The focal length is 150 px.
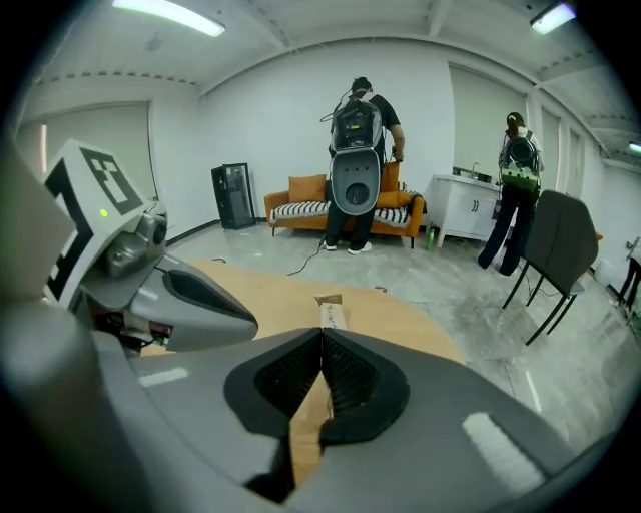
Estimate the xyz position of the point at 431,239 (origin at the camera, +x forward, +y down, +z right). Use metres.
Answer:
(1.361, -0.151, 1.108)

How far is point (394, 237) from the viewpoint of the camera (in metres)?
1.715

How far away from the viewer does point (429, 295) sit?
87.5cm

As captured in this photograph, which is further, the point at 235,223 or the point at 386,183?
the point at 235,223

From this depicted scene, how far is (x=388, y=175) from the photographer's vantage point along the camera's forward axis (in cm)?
135.0

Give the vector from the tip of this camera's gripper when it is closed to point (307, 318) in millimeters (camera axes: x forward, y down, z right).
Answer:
(168, 68, -22)

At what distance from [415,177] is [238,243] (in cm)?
237.5

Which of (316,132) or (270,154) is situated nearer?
(316,132)

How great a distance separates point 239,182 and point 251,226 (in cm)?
74.1

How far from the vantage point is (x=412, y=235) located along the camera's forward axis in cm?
134.9

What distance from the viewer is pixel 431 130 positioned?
1271mm

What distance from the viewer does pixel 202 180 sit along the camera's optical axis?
7.513 ft

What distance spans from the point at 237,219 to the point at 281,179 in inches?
38.05

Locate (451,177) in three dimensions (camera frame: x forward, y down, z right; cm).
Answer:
(114.1, -76.5, 127.1)

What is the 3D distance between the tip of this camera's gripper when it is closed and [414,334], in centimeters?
22.1

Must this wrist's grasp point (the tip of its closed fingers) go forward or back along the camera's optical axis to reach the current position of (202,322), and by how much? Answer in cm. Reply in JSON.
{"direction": "back", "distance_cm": 2.5}

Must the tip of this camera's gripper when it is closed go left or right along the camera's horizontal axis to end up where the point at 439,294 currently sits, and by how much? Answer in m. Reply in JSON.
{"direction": "right", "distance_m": 0.800}

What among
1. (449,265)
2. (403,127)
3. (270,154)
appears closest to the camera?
(449,265)

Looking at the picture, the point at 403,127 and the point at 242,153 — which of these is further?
the point at 242,153

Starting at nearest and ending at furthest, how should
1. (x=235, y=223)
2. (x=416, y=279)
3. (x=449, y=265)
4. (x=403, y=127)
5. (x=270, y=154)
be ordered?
(x=416, y=279), (x=449, y=265), (x=403, y=127), (x=270, y=154), (x=235, y=223)

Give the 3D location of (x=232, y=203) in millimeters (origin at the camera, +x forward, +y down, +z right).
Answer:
(2116, -802, -1426)

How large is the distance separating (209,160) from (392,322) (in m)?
3.577

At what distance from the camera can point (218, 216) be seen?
2.723 m

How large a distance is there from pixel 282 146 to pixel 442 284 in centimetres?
246.8

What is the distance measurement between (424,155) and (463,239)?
120.5 cm

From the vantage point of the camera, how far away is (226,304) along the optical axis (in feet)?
0.397

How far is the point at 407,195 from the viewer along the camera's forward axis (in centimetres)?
128.4
